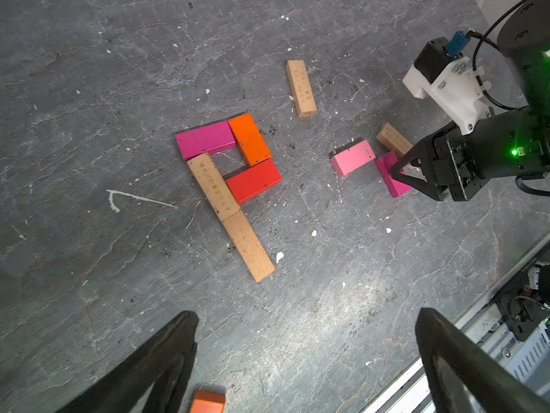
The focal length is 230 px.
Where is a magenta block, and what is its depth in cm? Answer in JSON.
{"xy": [386, 162], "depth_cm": 33.8}
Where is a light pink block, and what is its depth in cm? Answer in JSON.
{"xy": [351, 158], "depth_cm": 32.2}
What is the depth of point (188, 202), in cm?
26.4
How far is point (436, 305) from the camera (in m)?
0.330
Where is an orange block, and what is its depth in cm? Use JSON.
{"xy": [250, 140], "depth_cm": 28.5}
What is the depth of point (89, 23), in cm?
27.3
